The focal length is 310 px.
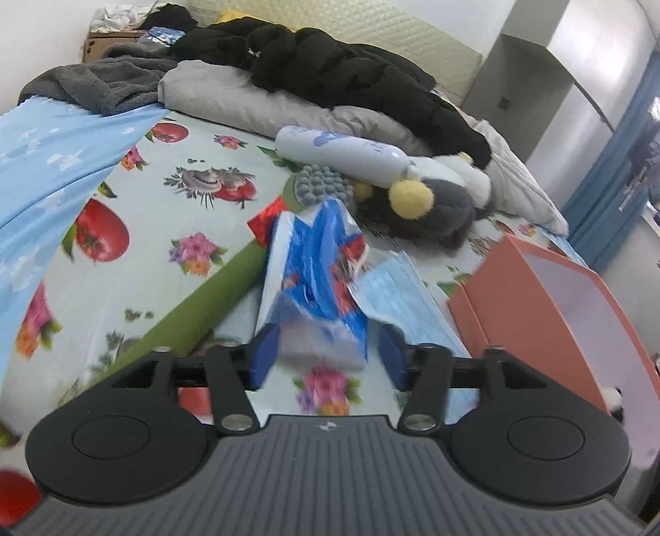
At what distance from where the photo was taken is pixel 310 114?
1.853 feet

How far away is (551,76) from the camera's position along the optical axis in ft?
4.587

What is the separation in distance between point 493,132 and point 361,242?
1224 millimetres

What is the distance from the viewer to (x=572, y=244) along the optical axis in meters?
1.890

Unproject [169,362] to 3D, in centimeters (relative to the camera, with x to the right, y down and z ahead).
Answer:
(-4.9, 3.1, 8.1)

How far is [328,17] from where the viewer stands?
1.374 metres

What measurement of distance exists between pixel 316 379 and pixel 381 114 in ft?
1.729

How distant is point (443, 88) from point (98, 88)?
194.4 cm

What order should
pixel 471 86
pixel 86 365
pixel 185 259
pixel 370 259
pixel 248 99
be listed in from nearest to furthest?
1. pixel 86 365
2. pixel 185 259
3. pixel 370 259
4. pixel 248 99
5. pixel 471 86

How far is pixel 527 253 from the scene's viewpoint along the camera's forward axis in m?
0.333

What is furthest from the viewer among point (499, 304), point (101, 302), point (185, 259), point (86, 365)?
point (499, 304)

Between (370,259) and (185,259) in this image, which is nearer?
(185,259)

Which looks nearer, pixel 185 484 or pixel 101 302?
pixel 185 484

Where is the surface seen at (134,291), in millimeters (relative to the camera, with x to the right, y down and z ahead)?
(-170, 27, 230)

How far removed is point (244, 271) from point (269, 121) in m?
0.370

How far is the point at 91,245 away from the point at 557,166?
2.454 metres

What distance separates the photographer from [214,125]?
50.9 centimetres

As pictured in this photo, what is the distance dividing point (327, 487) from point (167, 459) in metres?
0.030

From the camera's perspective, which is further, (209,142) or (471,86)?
(471,86)

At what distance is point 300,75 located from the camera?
0.556 m

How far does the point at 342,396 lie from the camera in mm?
239

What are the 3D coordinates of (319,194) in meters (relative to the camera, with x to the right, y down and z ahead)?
(-0.013, -0.081, 0.373)

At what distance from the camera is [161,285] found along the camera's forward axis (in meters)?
0.248
